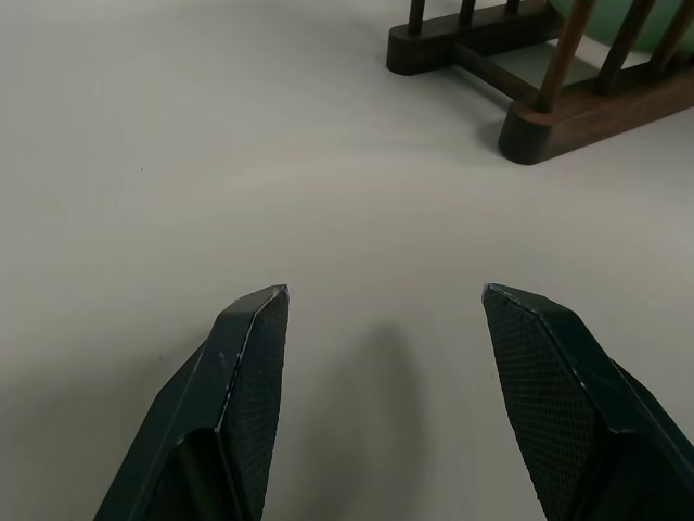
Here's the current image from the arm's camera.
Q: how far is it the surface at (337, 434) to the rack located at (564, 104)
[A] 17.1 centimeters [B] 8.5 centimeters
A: A
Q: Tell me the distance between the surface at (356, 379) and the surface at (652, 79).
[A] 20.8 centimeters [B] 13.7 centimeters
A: A
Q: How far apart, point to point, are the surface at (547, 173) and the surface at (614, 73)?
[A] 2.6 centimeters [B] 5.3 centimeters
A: B
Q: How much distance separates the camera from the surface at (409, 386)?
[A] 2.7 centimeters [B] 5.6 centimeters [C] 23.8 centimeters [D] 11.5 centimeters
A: D
